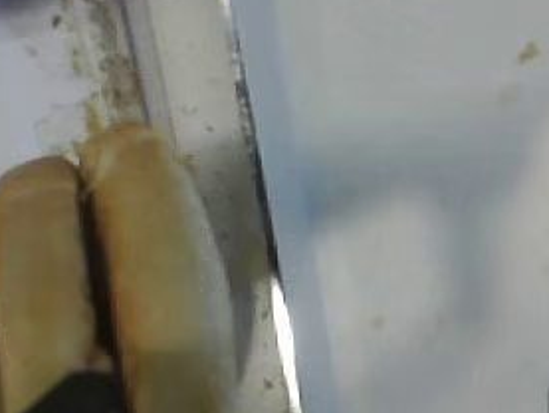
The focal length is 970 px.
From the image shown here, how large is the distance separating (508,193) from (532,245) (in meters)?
0.014

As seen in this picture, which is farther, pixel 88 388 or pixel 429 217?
pixel 429 217

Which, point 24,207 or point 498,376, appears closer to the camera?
point 24,207

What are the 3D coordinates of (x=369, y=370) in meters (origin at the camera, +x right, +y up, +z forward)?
(0.022, -0.039, 0.227)

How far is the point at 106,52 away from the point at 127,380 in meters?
0.100

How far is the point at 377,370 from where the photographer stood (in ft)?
0.745

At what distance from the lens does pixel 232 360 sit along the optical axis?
14.3 centimetres

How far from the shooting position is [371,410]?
22.9 centimetres

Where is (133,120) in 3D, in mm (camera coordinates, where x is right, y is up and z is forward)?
(-31, 19, 219)

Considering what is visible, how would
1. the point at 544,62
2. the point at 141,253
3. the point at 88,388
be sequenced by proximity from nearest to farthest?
the point at 88,388 → the point at 141,253 → the point at 544,62

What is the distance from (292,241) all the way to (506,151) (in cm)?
5.3

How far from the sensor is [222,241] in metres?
0.224

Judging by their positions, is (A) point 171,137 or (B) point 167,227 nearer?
(B) point 167,227

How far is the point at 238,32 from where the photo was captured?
8.40 inches

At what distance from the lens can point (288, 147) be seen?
0.218 meters

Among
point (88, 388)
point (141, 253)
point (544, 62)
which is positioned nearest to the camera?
point (88, 388)

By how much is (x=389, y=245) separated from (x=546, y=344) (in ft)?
0.147

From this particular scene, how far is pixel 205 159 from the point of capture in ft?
0.724

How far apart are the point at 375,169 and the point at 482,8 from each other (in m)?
0.043

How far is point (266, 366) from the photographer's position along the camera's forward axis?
9.03 inches

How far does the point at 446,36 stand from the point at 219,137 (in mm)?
56

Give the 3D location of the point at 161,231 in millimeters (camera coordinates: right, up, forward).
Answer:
(-16, -4, 142)

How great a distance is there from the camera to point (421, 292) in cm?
22.4
